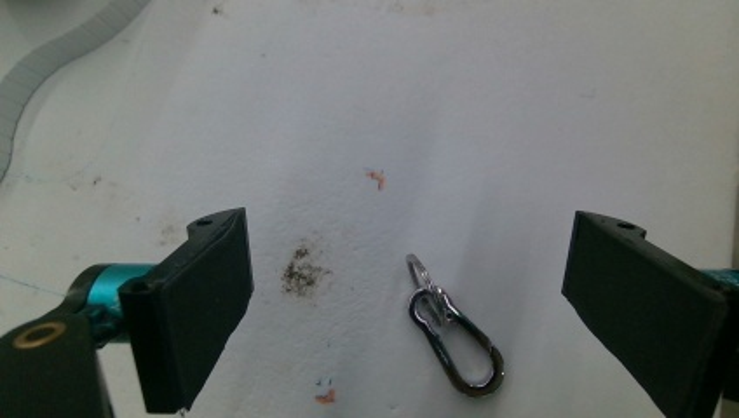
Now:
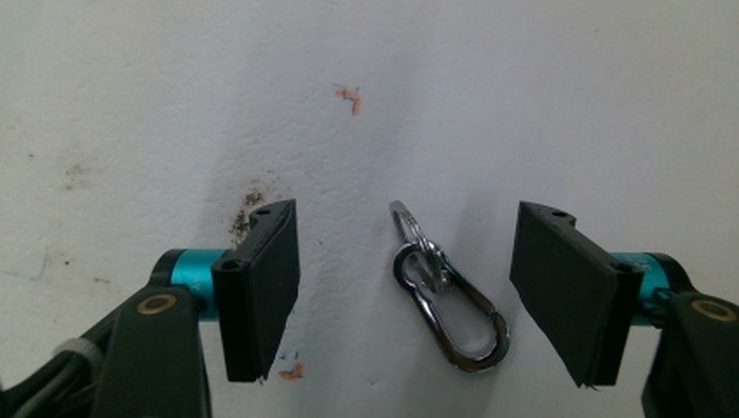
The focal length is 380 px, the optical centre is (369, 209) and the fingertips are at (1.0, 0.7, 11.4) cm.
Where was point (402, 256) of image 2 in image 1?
[415, 298]
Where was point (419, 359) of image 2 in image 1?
[431, 387]
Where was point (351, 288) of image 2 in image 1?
[375, 325]
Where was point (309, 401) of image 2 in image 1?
out of view
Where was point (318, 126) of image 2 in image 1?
[352, 198]
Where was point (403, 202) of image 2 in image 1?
[415, 254]
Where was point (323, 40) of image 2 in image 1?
[357, 137]
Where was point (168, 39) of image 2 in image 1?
[244, 136]
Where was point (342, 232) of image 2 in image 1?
[369, 280]
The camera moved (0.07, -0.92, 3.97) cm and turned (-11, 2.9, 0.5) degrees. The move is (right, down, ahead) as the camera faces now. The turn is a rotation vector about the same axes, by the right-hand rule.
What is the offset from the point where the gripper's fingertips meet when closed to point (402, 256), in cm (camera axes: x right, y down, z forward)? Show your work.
Match in image 1: (415, 298)
Lens distortion: small
With the camera's turn undone = (415, 298) rotated by (11, -2.9, -0.5) degrees = (395, 223)
Shift in y = 223 − 256 = -33 px
Pixels from centre = 223 − 209 = 14 px
Depth = (focal length × move down − pixels from centre × move ahead) ÷ shift = (380 × (-0.92) − 14 × 3.97) ÷ (-33) = (-349.6 − 55.58) ÷ (-33) = -405.18 ÷ (-33) = 12.3 cm
Right of the camera = (x − centre x) × depth ÷ focal length = (402 − 369) × 12.3 ÷ 380 = 1.1 cm
Down from the camera = (y − centre y) × depth ÷ focal length = (256 − 209) × 12.3 ÷ 380 = 1.5 cm
From the fingertips = (right, down, depth) − fingertips = (1.1, 1.5, 12.3) − (1.0, 0.7, 11.4) = (0.1, 0.8, 0.9) cm
Between the fingers? maybe
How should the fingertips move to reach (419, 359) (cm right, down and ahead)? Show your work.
Match in image 1: (431, 387)
Lens distortion: small
With the camera's turn undone = (431, 387) rotated by (11, -2.9, -0.5) degrees = (409, 303)
Shift in y = 303 − 359 = -56 px
Pixels from centre = 303 − 209 = 94 px
Depth = (focal length × move down − pixels from centre × move ahead) ÷ shift = (380 × (-0.92) − 94 × 3.97) ÷ (-56) = (-349.6 − 373.18) ÷ (-56) = -722.78 ÷ (-56) = 12.9 cm
Right of the camera = (x − centre x) × depth ÷ focal length = (419 − 369) × 12.9 ÷ 380 = 1.7 cm
Down from the camera = (y − centre y) × depth ÷ focal length = (359 − 209) × 12.9 ÷ 380 = 5.1 cm
From the fingertips = (right, down, depth) − fingertips = (1.7, 5.1, 12.9) − (1.0, 0.7, 11.4) = (0.7, 4.4, 1.5) cm
Between the fingers? no
